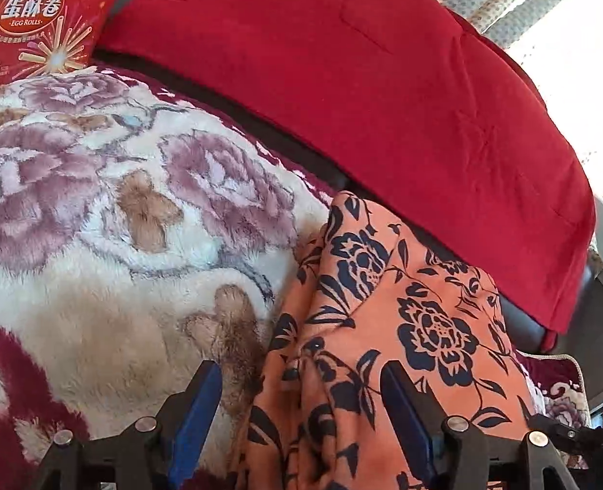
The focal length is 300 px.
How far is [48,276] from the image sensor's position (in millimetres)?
93

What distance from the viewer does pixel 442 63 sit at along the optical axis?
0.436 meters

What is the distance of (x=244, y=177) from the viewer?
0.253 metres

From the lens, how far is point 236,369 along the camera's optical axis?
0.136m

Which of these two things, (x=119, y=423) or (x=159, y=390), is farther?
(x=159, y=390)

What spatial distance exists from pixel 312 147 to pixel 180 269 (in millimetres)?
315

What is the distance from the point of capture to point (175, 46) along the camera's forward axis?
1.150 ft

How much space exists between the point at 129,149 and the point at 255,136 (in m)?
0.240

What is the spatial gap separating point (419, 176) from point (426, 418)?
437 mm

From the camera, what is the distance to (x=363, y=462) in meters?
0.084

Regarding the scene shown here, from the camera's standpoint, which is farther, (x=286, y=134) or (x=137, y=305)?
(x=286, y=134)

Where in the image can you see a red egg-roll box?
(9, 18)

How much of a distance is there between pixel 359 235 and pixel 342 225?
1.4 cm

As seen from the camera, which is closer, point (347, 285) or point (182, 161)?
point (347, 285)

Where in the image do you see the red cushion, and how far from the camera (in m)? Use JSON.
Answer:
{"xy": [349, 76], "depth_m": 0.413}

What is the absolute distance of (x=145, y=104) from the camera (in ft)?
0.810

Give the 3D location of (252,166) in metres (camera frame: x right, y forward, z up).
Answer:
(-0.046, 0.273, 0.075)

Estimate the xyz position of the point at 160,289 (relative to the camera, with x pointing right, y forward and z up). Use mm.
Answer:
(-69, 133, -20)

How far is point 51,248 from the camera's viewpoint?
10.0cm

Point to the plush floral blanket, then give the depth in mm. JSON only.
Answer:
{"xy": [73, 227], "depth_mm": 114}
